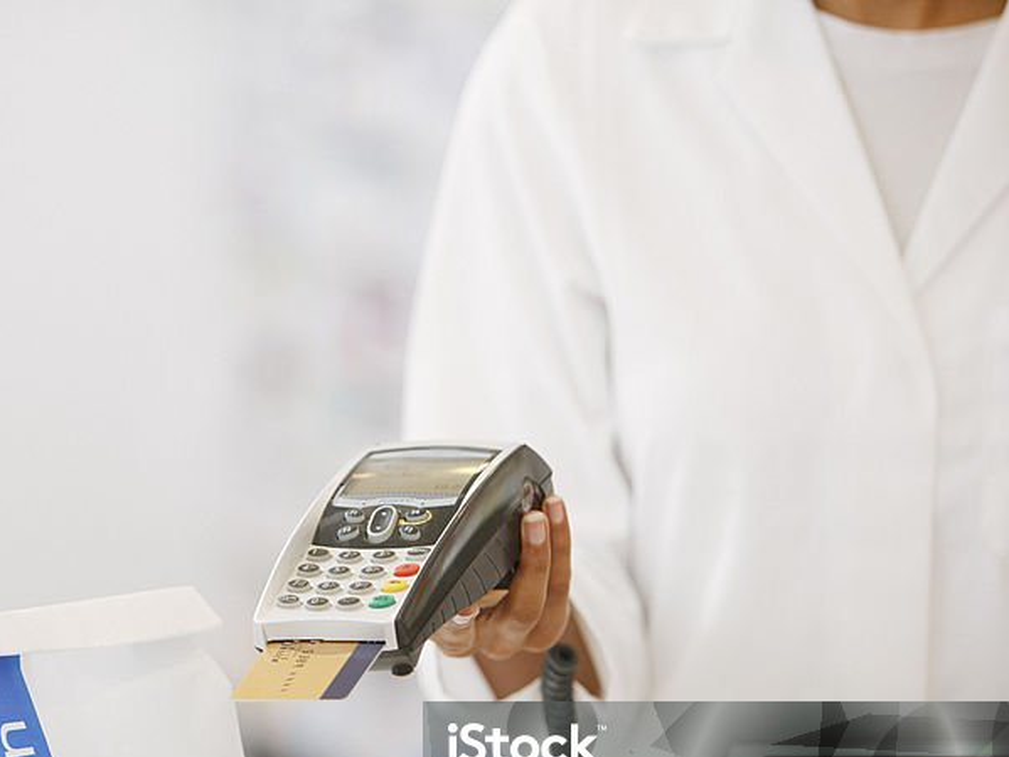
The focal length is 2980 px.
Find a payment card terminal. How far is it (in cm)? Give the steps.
Location: (389, 562)
Opposite edges: (238, 693), (528, 447)
Apparent size = √((528 - 238)² + (693 - 447)²) = 380 px
Actual size ≈ 17.9 cm
Distance = focal length · actual size / apparent size = 2980 · 17.9 / 380 = 140.4 cm
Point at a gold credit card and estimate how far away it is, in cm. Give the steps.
Location: (309, 670)
Opposite edges: (238, 685), (379, 653)
Apparent size = √((379 - 238)² + (685 - 653)²) = 145 px
Actual size ≈ 6.6 cm
Distance = focal length · actual size / apparent size = 2980 · 6.6 / 145 = 135.6 cm
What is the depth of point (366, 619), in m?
1.355
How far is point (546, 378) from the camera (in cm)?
177.7
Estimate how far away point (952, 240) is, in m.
1.727
